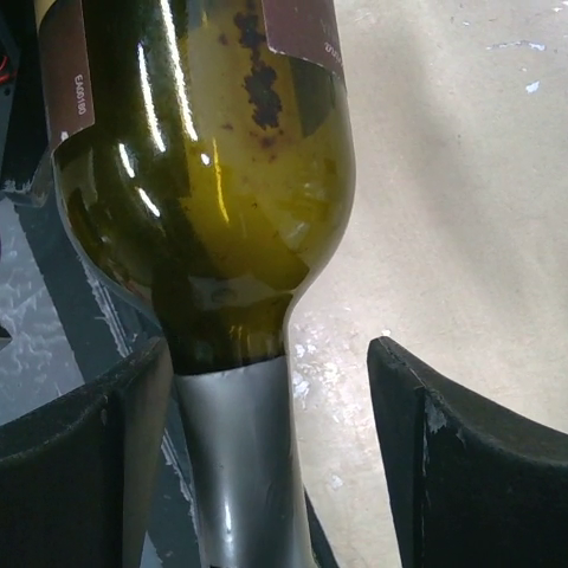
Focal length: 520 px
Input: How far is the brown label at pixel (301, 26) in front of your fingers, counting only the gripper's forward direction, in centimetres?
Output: 3.1cm.
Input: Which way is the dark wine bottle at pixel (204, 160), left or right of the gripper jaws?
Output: Left.
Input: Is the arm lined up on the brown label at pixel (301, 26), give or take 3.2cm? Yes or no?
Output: No.
